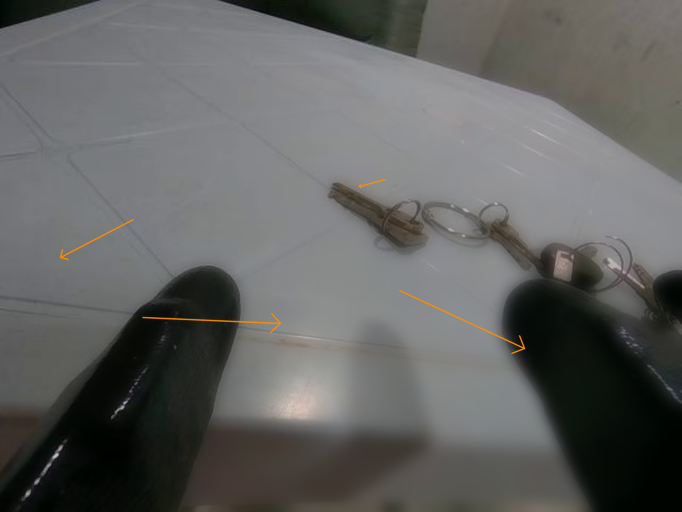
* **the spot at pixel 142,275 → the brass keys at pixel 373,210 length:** 12.2 cm.
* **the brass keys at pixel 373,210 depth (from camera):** 22.7 cm.
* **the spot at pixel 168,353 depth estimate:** 6.5 cm.
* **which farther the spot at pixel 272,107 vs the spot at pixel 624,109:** The spot at pixel 624,109.
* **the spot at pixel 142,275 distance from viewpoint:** 14.3 cm.
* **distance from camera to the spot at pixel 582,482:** 7.5 cm.
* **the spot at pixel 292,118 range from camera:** 32.1 cm.
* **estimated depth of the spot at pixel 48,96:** 23.2 cm.
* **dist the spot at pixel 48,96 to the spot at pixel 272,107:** 14.7 cm.
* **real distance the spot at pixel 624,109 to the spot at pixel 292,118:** 104.6 cm.
